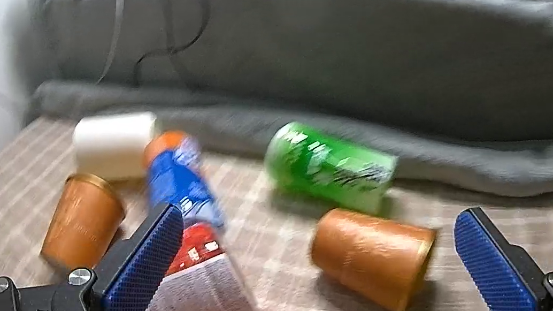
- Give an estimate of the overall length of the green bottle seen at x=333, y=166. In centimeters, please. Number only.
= 12.1
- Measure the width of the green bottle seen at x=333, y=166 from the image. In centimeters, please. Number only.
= 6.2
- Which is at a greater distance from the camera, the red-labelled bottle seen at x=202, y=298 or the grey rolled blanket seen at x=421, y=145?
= grey rolled blanket
